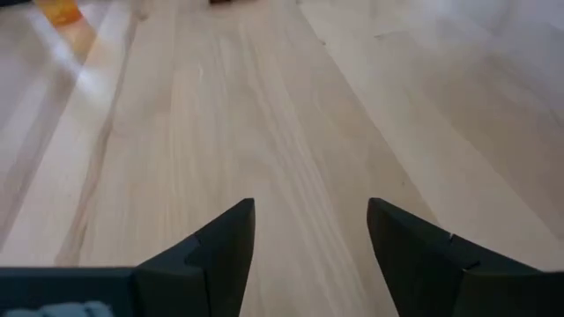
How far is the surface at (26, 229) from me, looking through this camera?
Looks like 169 mm.

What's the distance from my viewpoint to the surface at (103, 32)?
About 337 mm.

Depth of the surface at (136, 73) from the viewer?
Roughly 268 mm from the viewpoint.

